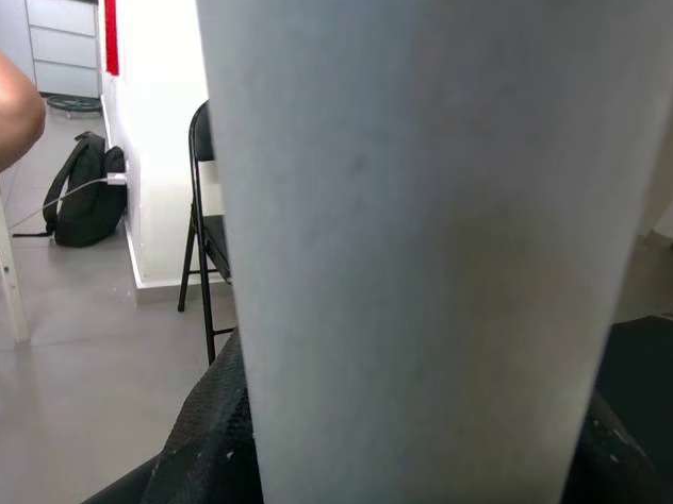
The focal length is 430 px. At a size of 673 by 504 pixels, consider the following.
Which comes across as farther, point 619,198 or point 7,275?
point 7,275

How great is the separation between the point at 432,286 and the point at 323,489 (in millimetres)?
35

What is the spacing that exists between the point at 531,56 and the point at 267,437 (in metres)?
0.060

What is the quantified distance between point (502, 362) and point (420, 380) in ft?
0.037

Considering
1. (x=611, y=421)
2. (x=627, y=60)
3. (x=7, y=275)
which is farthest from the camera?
(x=7, y=275)

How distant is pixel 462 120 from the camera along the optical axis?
47 millimetres

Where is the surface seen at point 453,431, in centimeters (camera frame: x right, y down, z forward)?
(1.7, 2.6, 6.1)

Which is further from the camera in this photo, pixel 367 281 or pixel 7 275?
pixel 7 275

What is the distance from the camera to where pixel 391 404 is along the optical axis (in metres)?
0.060

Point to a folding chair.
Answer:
(204, 232)

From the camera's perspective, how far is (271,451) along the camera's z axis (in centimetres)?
6.4

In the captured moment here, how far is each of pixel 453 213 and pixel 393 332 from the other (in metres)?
0.017

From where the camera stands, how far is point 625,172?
0.051 m

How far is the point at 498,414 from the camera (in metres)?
0.060

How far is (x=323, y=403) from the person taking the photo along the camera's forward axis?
61mm

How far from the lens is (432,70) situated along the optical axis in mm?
46

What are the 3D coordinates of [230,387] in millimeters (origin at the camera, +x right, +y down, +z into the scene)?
(-16, 21, 66)

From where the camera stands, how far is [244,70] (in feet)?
0.170
